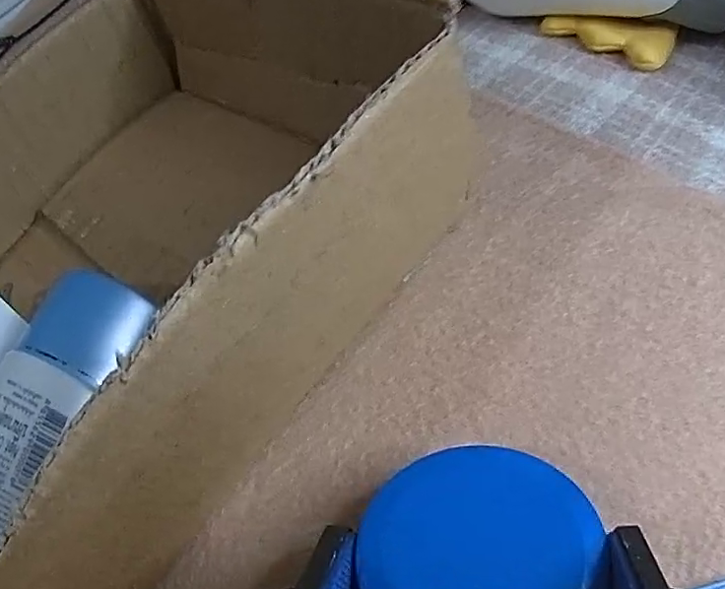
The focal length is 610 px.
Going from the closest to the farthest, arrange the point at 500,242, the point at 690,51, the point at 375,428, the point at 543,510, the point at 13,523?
the point at 13,523, the point at 543,510, the point at 375,428, the point at 500,242, the point at 690,51

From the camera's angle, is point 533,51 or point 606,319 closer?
point 606,319

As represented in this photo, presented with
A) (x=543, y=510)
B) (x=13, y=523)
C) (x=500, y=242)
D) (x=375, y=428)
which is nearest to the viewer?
(x=13, y=523)

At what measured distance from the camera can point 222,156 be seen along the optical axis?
21.3cm

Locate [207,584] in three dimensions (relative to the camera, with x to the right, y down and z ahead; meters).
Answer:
(-0.040, 0.068, 0.132)

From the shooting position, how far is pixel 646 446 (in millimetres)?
127

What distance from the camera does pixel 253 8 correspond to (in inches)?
7.31

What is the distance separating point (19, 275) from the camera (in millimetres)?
210

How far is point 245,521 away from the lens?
0.14m

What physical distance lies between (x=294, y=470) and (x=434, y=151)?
8.4 centimetres

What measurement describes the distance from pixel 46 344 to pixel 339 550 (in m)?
0.10

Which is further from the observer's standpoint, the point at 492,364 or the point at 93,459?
the point at 492,364

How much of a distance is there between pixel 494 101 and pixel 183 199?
0.371ft

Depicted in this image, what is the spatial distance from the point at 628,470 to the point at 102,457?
0.364ft

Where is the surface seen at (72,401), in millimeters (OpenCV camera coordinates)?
(-72, 23, 134)

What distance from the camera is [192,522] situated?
0.427 feet

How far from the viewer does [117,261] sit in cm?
19.4

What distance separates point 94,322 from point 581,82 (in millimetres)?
184

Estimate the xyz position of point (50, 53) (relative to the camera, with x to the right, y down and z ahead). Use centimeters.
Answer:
(-12.4, -9.6, 20.2)

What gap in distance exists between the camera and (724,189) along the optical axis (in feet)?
0.55

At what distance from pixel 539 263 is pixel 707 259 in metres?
0.05

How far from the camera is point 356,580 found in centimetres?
10.9

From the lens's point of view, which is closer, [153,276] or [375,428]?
[375,428]
